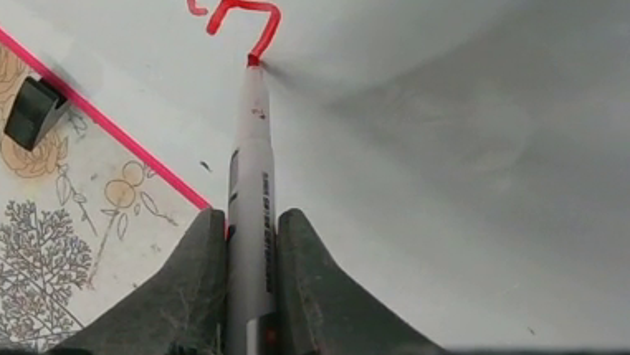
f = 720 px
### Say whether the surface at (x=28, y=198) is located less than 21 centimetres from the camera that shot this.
No

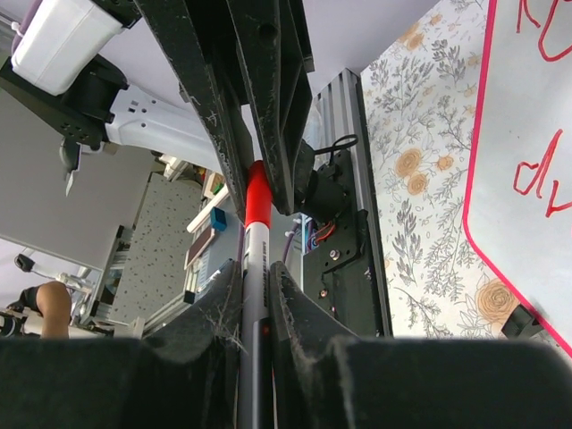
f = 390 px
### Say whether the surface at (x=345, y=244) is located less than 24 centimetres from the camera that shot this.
No

